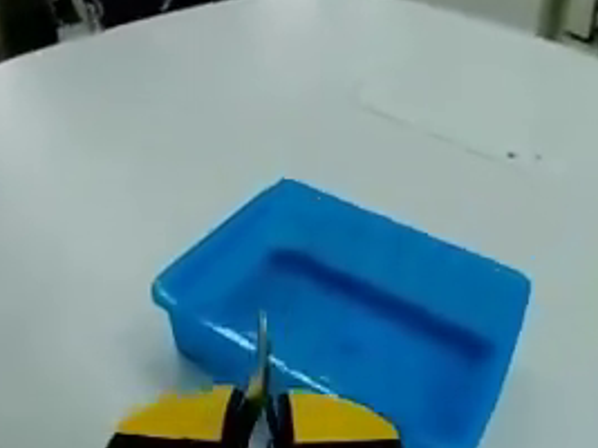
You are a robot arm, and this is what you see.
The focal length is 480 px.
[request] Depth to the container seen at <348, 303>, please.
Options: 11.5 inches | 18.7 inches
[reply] 11.5 inches
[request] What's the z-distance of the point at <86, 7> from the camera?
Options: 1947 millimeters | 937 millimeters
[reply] 1947 millimeters
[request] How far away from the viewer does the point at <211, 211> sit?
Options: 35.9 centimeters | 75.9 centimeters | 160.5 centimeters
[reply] 35.9 centimeters
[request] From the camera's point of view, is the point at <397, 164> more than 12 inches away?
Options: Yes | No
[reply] Yes
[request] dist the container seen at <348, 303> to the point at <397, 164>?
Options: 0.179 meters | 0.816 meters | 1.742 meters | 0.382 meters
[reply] 0.179 meters
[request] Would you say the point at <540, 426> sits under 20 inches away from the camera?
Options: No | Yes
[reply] Yes
